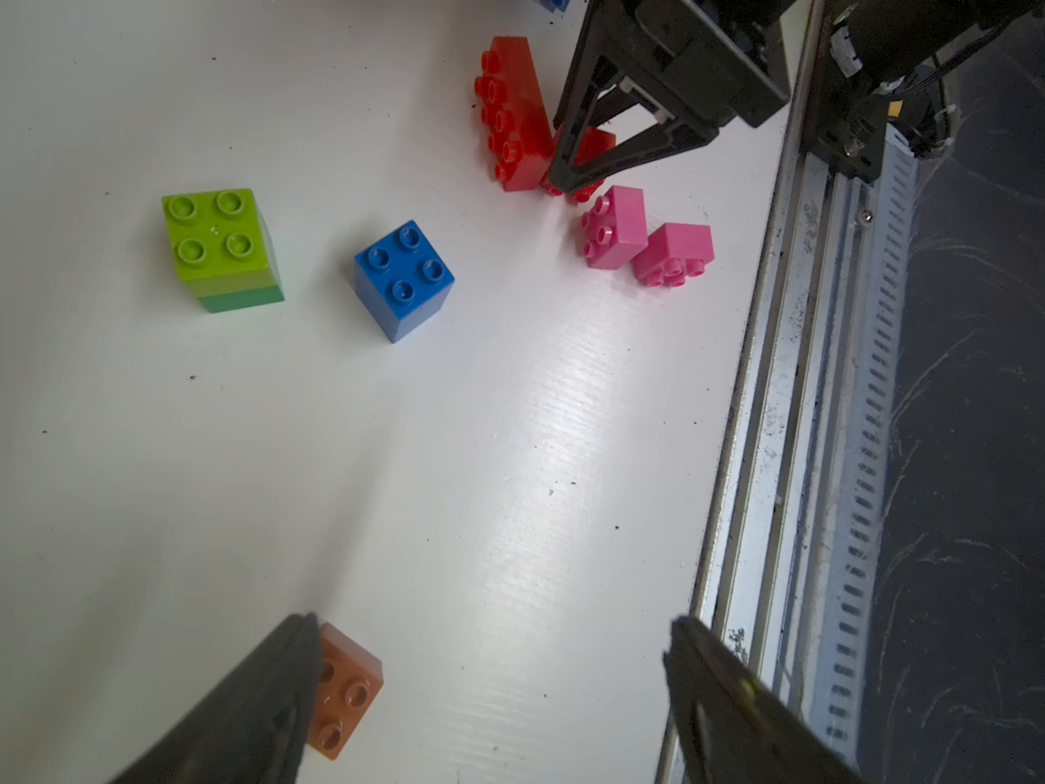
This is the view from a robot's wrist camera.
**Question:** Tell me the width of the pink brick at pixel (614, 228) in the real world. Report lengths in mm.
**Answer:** 36 mm

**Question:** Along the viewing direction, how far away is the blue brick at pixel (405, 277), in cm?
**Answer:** 18.9 cm

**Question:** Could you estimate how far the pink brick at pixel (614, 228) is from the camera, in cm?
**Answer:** 23.5 cm

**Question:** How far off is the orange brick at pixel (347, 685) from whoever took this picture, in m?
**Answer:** 0.169 m

